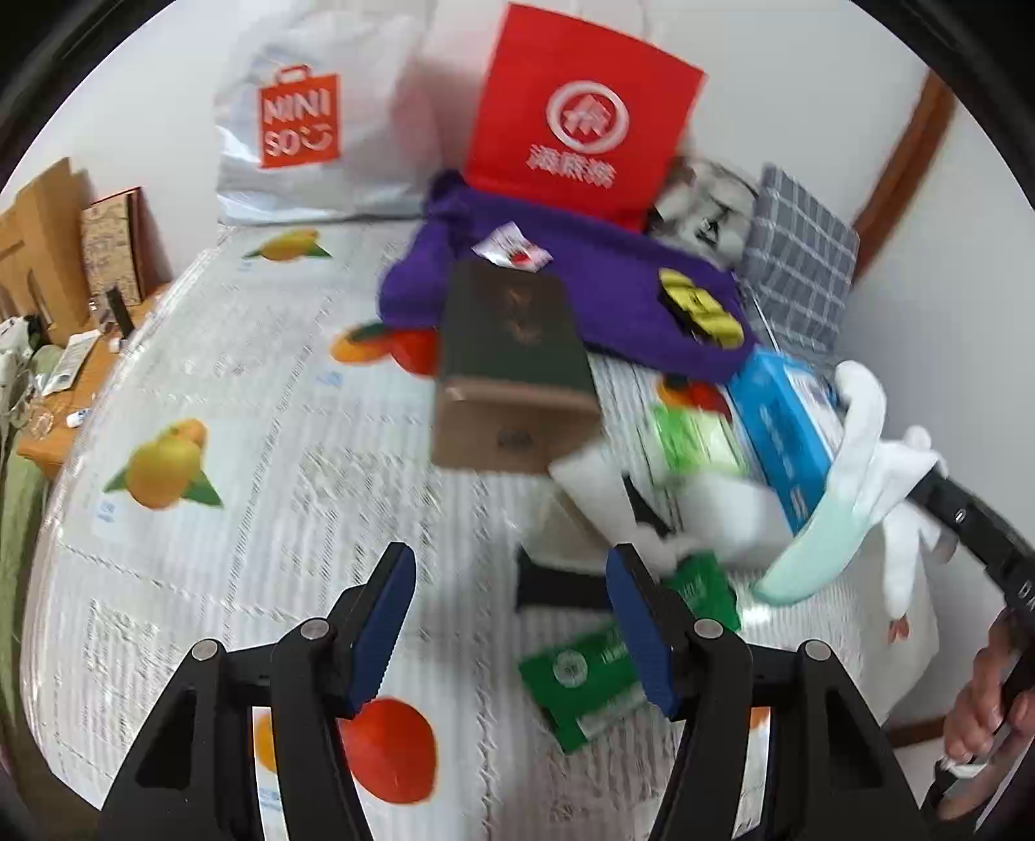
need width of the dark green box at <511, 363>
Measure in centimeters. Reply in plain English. For the dark green box at <511, 363>, the width is 7.7 cm.
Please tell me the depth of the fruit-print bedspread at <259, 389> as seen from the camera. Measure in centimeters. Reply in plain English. Measured from the camera, the fruit-print bedspread at <259, 389> is 21.3 cm away.
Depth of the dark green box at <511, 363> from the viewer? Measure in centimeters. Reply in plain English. The camera is separated from the dark green box at <511, 363> by 18.6 cm.
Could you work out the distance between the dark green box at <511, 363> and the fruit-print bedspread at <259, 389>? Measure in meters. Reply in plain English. The 3D distance between the dark green box at <511, 363> and the fruit-print bedspread at <259, 389> comes to 0.161 m.
